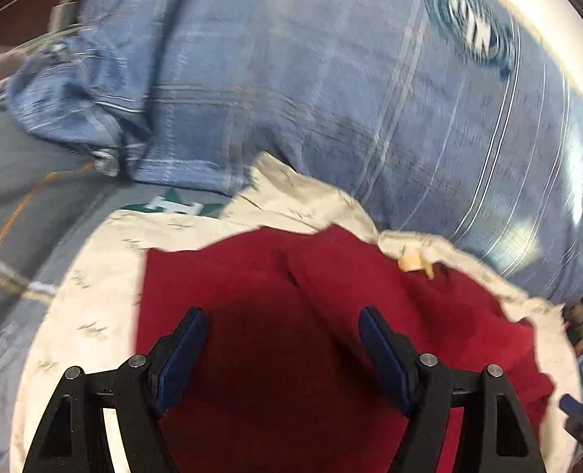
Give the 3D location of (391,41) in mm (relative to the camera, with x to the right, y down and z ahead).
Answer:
(106, -203, 189)

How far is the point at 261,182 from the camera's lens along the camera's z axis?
0.256 metres

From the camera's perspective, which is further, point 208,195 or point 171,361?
point 208,195

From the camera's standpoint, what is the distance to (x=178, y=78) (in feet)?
0.680

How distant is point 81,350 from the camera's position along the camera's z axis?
0.349 feet

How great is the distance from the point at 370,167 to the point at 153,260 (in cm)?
21.4

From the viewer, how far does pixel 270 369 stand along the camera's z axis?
0.104m

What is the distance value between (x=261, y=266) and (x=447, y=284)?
0.196 metres

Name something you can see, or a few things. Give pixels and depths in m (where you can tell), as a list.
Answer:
- cream leaf-print cloth (89, 312): 0.127 m
- tan neck label (412, 262): 0.226 m
- dark red garment (280, 332)
- grey bedcover (7, 194)

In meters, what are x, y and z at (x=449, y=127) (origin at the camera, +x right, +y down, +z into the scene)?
(0.176, -0.121, 0.222)

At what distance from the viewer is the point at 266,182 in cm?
25.5

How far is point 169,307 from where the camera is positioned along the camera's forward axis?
0.397 ft

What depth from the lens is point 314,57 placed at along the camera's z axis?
201mm

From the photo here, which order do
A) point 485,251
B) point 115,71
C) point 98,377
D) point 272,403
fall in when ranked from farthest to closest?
point 485,251, point 115,71, point 272,403, point 98,377

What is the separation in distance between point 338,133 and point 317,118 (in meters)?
0.025

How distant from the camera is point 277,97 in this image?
0.216 meters

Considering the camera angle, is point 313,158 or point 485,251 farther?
point 485,251
